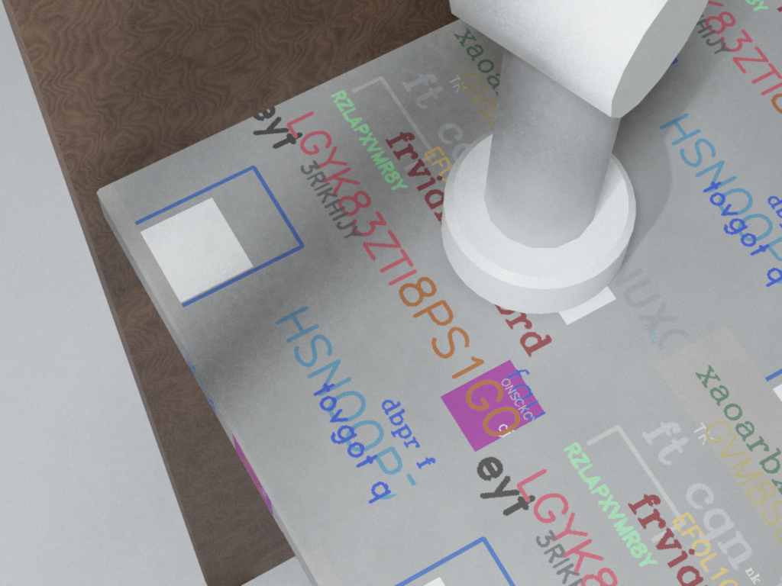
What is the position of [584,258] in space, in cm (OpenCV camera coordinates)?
(9.0, -1.6, 72.9)

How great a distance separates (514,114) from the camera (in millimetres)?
646

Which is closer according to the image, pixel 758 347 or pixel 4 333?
pixel 758 347

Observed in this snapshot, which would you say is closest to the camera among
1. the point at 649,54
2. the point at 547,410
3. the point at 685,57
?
the point at 649,54

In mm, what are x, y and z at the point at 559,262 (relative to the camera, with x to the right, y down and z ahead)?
(78, -14, 727)

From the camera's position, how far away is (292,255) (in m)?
0.766

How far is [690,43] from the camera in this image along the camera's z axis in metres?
0.824

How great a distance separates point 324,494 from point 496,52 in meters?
0.257

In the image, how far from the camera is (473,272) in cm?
74.0

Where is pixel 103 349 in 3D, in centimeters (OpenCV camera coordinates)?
(-29.0, 5.7, 158.3)

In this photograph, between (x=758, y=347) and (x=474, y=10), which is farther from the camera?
(x=758, y=347)

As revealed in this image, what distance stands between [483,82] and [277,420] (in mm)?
213

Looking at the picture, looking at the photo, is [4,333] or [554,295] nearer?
[554,295]

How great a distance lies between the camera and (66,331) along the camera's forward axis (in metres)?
1.591

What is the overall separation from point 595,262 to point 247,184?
0.180 metres

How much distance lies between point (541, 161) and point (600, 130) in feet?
0.100

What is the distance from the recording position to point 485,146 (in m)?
0.754

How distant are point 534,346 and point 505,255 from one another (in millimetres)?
49

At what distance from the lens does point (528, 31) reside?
0.577m

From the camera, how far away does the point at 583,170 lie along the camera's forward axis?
67.1 centimetres

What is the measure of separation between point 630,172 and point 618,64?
234 millimetres

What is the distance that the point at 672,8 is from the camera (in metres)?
0.565

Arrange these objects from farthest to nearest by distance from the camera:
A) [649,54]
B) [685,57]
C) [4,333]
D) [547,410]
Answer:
1. [4,333]
2. [685,57]
3. [547,410]
4. [649,54]
